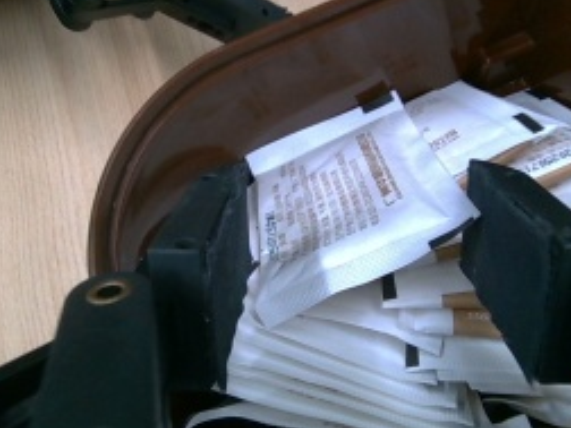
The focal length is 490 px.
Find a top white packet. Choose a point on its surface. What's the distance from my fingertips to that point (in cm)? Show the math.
Where the fingertips would meet: pixel (355, 200), depth ≈ 11.2 cm
Top white packet: pixel (359, 193), depth ≈ 11.9 cm
Ahead = object depth - fingertip depth = 11.9 - 11.2 = 0.7 cm
Right of the fingertips ≈ 0.2 cm
Down from the fingertips ≈ -0.1 cm
Total distance = sqrt(ahead^2 + right^2 + down^2) = sqrt(0.7^2 + 0.2^2 + (-0.1)^2) = 0.7 cm
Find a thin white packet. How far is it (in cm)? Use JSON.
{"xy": [474, 127], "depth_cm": 12.7}
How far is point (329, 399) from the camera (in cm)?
9.1
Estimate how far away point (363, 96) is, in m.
0.145
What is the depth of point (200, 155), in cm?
12.8
